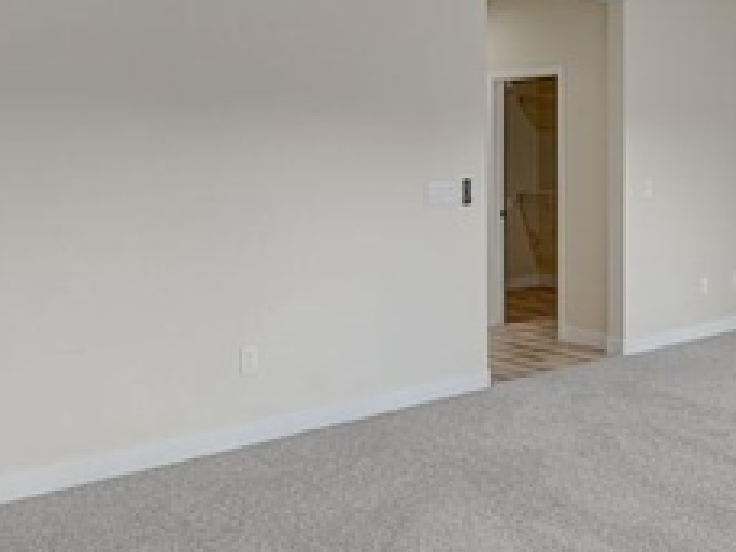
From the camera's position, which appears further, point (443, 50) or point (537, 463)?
point (443, 50)

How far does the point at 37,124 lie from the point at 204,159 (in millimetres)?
704

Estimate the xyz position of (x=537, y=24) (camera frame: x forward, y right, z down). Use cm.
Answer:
(656, 137, -202)

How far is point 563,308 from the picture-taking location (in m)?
6.59

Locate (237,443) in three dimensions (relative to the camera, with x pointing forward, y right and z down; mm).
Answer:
(4293, -551, 745)

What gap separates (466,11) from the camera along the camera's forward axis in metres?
4.85

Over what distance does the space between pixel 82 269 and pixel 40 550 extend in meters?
1.10

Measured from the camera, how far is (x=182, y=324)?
4126mm

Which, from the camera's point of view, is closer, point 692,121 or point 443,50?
point 443,50

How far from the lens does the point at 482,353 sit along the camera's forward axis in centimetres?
516

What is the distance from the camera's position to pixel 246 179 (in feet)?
13.9

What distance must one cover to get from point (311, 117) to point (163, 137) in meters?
0.75

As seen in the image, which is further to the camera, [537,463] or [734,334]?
[734,334]

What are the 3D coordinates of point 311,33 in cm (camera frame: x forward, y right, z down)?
(433, -26, -123)

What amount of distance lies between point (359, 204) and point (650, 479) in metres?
2.01

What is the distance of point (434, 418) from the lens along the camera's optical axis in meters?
4.60

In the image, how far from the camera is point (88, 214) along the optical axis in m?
3.86

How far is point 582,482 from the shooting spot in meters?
3.58

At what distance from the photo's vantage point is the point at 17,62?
365 cm

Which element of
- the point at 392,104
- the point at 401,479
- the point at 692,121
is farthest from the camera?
the point at 692,121

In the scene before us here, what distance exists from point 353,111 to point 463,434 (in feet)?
5.67

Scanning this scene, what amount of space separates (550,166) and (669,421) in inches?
213

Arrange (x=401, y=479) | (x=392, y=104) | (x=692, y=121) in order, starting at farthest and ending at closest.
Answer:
(x=692, y=121)
(x=392, y=104)
(x=401, y=479)
